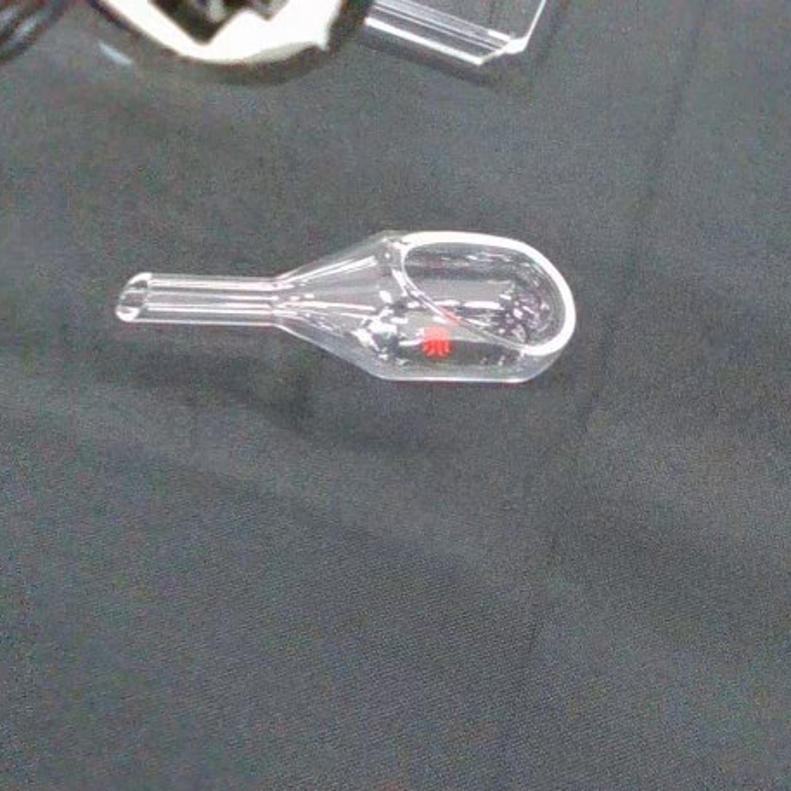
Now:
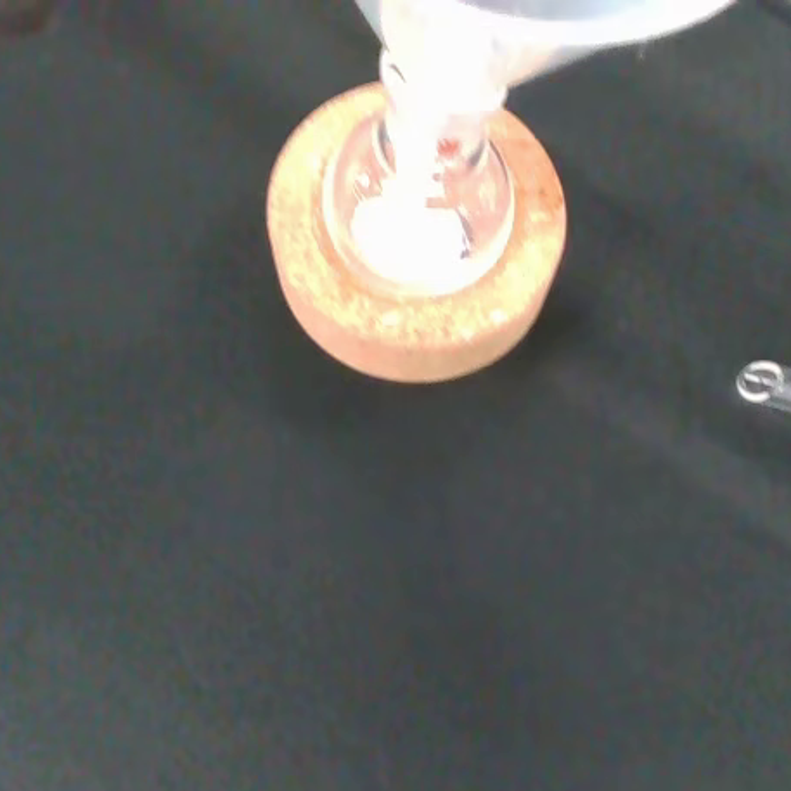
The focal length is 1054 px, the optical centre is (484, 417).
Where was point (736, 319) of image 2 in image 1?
[123, 251]
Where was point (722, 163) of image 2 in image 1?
[87, 104]
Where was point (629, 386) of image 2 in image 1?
out of view
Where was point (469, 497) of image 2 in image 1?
out of view
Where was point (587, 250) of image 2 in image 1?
out of view
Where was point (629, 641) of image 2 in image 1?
[9, 637]
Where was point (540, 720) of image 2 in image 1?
out of view
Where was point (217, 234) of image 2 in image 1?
out of view
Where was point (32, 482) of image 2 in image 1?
out of view
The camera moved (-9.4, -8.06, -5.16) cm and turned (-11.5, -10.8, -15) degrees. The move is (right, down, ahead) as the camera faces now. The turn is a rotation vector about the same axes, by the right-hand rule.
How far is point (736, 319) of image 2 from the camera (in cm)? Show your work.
Match in image 1: (123, 251)
Lens distortion: small
Corrected for the turn = (123, 251) rotated by (11.5, 10.8, 15) degrees = (401, -28)
Disparity in y = -28 − 319 = -347 px
Pixels from centre = -28 − 417 = -445 px
Depth = (focal length × move down − pixels from centre × move ahead) / disparity = (1054 × (-8.06) − (-445) × (-5.16)) / (-347) = (-8495.24 − 2296.2) / (-347) = -10791.44 / (-347) = 31.1 cm
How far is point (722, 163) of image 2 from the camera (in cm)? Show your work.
Match in image 1: (87, 104)
Lens distortion: small
Corrected for the turn = (87, 104) rotated by (11.5, 10.8, 15) degrees = (399, -195)
Disparity in y = -195 − 163 = -358 px
Pixels from centre = -195 − 417 = -612 px
Depth = (focal length × move down − pixels from centre × move ahead) / disparity = (1054 × (-8.06) − (-612) × (-5.16)) / (-358) = (-8495.24 − 3157.92) / (-358) = -11653.16 / (-358) = 32.6 cm
